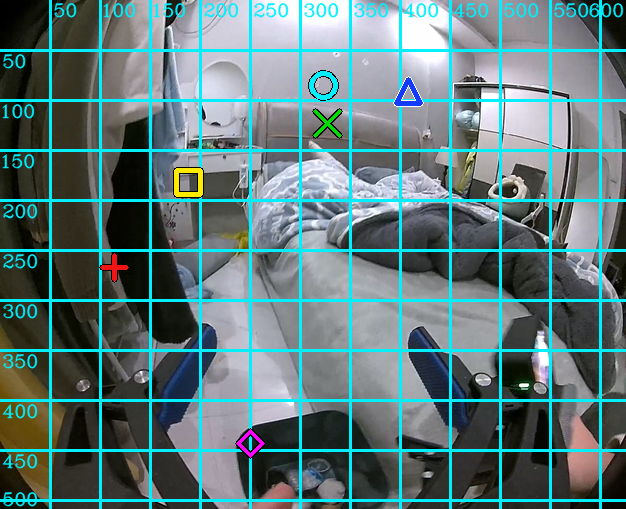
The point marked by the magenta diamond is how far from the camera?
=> 31.9 cm
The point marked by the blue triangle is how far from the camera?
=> 184.7 cm
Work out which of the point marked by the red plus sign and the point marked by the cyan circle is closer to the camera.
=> The point marked by the red plus sign
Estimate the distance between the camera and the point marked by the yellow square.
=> 134.1 cm
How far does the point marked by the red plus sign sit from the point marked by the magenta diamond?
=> 39.9 cm
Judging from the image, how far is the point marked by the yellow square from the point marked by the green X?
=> 110.9 cm
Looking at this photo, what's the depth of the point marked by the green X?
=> 164.5 cm
